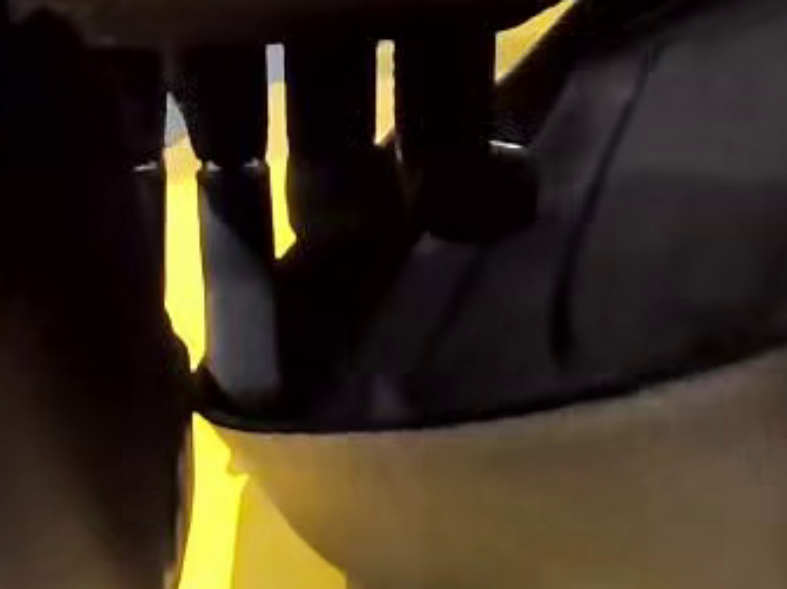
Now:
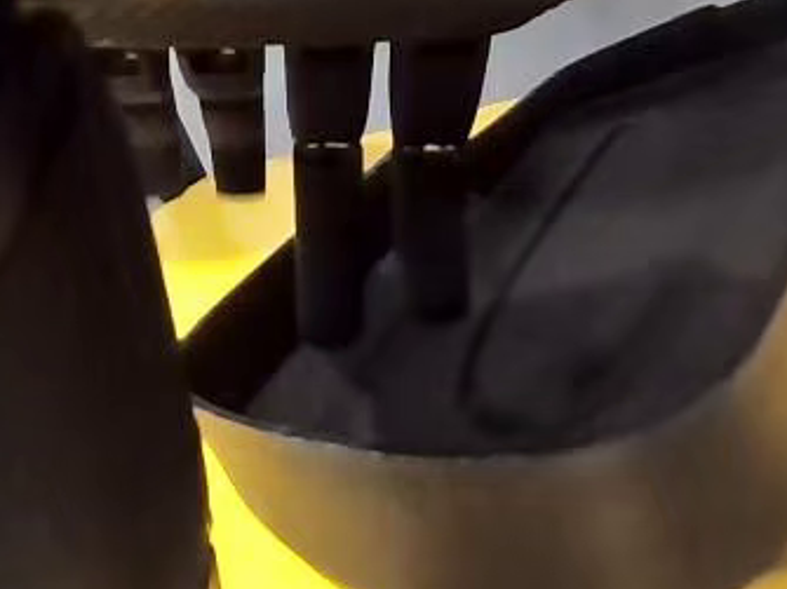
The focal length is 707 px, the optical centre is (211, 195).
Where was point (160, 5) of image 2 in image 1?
on the gripper
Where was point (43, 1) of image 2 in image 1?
on the gripper
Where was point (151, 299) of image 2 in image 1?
on the gripper
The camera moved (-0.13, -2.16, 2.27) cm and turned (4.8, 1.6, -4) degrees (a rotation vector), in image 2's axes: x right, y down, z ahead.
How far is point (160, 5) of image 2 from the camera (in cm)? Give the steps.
In image 1: it moves with the camera, so can't triangulate
Estimated depth ≈ 7.2 cm
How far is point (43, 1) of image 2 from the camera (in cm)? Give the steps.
In image 1: it moves with the camera, so can't triangulate
Estimated depth ≈ 6.5 cm
